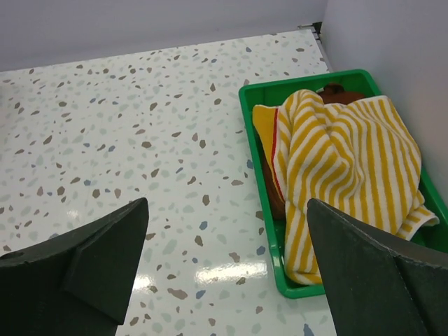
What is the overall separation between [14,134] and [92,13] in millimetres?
326

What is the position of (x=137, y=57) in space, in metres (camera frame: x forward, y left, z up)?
(0.687, 0.231, 0.288)

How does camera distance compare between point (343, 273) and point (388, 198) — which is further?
point (388, 198)

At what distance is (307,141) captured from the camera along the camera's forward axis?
0.345m

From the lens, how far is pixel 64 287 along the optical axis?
7.4 centimetres

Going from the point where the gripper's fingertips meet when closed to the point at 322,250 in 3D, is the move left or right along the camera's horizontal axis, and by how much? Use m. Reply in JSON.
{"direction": "right", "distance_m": 0.044}

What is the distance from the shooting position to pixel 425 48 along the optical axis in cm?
37.1

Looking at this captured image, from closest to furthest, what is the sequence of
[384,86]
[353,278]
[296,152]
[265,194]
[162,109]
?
[353,278] < [296,152] < [265,194] < [384,86] < [162,109]

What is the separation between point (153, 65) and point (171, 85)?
9.1cm

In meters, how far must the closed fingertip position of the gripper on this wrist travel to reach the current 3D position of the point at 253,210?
0.313

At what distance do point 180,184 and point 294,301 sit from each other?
0.862ft

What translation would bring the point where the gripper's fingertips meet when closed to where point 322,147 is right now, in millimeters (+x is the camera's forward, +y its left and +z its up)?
(186, -115, 48)

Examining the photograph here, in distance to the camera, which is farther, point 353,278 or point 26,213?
point 26,213

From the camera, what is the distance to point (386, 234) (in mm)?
95

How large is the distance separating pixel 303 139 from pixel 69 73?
62.6 cm

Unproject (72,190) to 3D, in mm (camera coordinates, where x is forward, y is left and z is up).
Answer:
(504, 290, -33)

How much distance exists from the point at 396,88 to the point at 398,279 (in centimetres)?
46.7

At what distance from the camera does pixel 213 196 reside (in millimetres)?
475

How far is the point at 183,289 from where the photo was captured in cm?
40.2

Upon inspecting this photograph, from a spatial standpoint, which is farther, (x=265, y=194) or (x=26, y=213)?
(x=26, y=213)

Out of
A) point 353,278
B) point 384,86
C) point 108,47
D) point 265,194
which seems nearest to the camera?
point 353,278

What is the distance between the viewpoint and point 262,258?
415mm

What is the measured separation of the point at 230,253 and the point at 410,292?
373mm

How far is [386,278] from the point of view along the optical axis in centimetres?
7.5

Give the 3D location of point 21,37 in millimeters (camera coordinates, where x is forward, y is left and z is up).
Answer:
(670, 511, 330)

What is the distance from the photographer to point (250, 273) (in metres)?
0.406

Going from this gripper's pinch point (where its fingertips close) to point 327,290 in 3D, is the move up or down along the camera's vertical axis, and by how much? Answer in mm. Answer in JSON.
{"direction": "down", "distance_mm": 34}
